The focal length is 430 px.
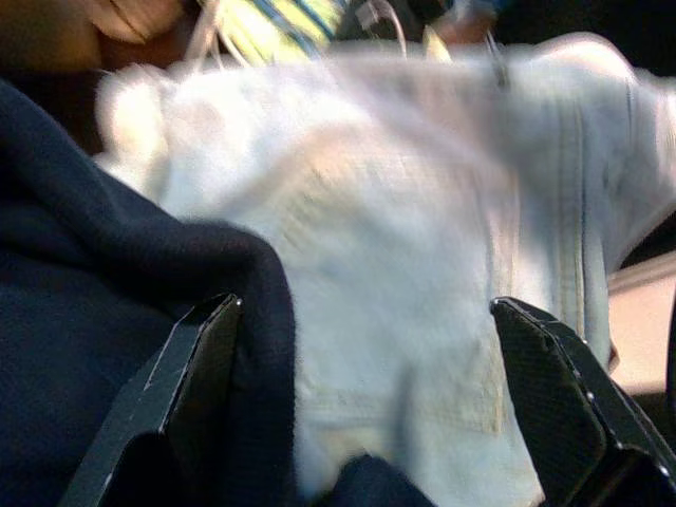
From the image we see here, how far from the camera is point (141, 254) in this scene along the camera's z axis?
10.2 cm

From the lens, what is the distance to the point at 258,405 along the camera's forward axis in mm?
98

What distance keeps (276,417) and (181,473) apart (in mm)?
32

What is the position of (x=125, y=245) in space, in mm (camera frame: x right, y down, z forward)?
(-52, -2, 102)

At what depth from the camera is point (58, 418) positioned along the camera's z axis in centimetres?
8.5

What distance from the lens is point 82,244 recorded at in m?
0.11

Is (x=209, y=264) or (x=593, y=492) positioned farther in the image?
(x=209, y=264)

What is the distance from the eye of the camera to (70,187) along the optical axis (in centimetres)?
10.1

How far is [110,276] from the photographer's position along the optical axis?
11.2 centimetres

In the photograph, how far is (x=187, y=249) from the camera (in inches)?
4.02

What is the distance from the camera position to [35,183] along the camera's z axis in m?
0.10

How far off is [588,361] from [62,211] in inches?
4.66

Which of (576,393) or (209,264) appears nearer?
(576,393)

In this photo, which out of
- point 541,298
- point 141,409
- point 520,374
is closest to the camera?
point 141,409

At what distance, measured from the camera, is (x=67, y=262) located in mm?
113

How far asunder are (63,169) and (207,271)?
42 mm

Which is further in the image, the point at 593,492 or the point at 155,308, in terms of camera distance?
the point at 155,308

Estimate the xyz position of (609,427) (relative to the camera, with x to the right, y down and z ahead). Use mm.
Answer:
(42, 27, 67)

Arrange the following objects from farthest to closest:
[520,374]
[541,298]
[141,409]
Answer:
[541,298]
[520,374]
[141,409]

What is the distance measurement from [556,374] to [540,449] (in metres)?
0.02

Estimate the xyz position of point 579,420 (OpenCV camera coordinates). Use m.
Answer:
(0.040, 0.029, 0.073)

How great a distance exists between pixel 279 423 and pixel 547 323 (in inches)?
2.52
